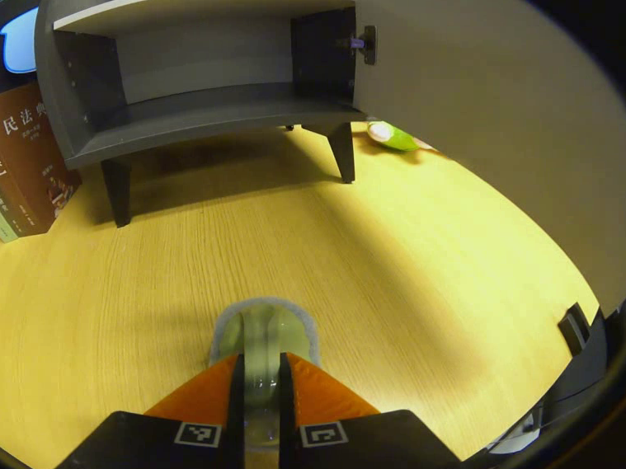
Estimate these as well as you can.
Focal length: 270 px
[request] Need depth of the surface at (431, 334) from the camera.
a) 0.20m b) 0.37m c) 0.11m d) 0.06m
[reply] a) 0.20m
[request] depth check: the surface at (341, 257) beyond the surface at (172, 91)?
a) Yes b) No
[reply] b) No
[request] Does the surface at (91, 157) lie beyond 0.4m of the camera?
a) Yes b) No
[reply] b) No
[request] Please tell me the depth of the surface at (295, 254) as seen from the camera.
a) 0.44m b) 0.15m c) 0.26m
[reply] c) 0.26m
